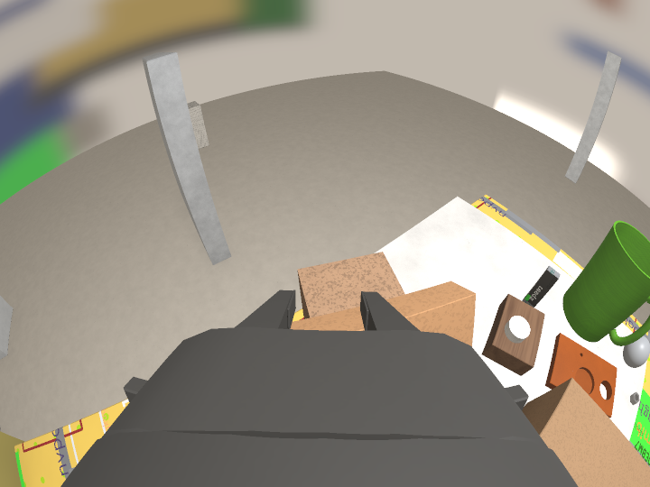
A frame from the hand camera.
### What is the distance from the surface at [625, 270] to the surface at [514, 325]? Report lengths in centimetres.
12.9 centimeters

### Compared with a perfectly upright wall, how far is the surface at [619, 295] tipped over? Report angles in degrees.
2 deg

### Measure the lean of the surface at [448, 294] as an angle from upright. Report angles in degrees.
56 deg

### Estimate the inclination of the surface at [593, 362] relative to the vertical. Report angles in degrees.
90 deg

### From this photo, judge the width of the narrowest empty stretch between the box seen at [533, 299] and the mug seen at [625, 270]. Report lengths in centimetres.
4.8 centimeters

